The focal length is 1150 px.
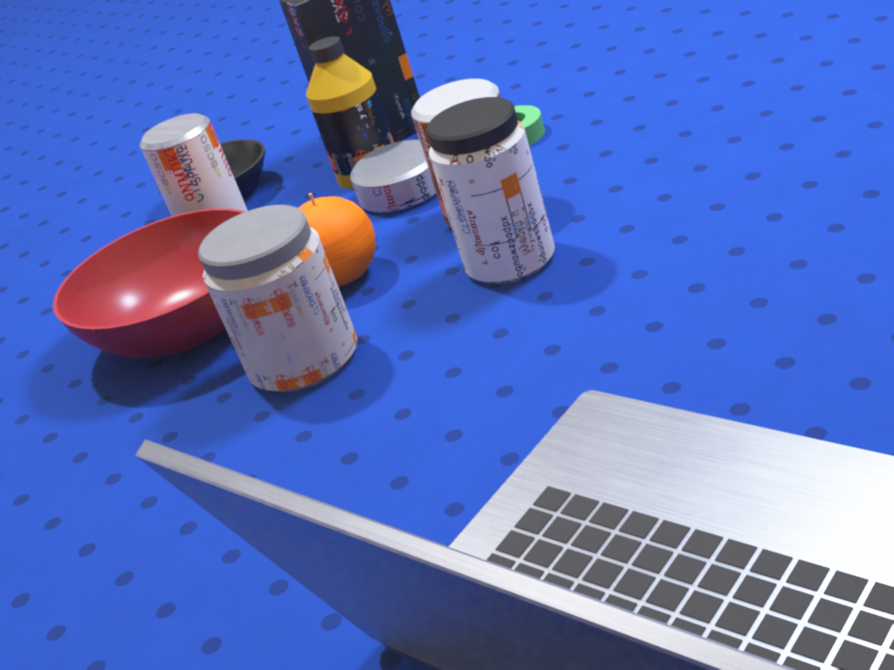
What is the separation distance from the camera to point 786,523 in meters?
0.594

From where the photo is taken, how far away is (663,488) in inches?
25.19

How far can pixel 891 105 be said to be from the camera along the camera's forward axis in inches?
37.74

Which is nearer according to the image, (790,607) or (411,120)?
(790,607)

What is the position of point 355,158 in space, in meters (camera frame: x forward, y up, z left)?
(1.095, 0.168, 0.087)

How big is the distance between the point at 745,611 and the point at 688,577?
3.6 cm

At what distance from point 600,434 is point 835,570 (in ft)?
0.566

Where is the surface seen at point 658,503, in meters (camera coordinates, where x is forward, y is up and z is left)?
(0.630, -0.092, -0.116)

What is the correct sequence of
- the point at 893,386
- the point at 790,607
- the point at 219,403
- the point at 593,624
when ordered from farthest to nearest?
the point at 219,403 > the point at 893,386 > the point at 790,607 > the point at 593,624

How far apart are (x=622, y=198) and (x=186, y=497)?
0.429m

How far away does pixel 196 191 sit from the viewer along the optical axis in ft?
3.374

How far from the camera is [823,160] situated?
2.996 feet

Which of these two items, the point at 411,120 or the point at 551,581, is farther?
the point at 411,120

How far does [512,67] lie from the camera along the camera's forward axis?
126.8 cm

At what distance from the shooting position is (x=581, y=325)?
0.815 meters

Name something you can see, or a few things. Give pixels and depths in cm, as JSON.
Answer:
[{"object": "bowl", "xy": [145, 290], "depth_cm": 101.3}]

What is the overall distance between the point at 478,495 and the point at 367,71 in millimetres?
532

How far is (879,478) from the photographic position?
23.68 inches
